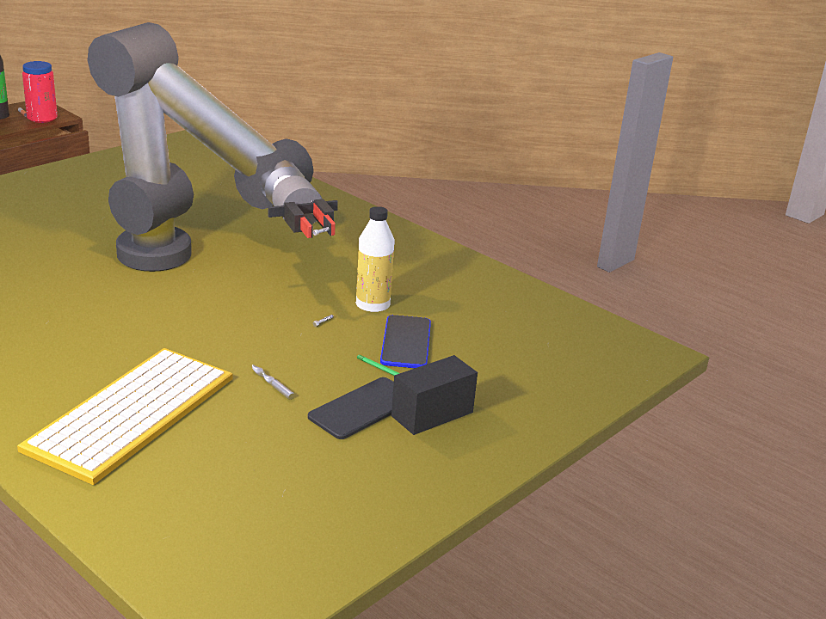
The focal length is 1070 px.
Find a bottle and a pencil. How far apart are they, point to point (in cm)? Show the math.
Bottle: pixel (375, 263), depth ≈ 178.2 cm
Pencil: pixel (377, 364), depth ≈ 166.7 cm
Offset across the image ≈ 16.4 cm
Depth offset = 178.2 − 166.7 = 11.5 cm
Distance = √(offset across the image² + depth offset²) = √(16.4² + 11.5²) = 20.0 cm
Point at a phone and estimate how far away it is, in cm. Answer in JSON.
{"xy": [355, 409], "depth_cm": 155.3}
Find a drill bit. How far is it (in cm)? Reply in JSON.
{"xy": [274, 383], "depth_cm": 159.5}
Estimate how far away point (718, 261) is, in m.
4.142
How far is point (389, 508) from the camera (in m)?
1.377
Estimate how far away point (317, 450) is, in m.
1.475
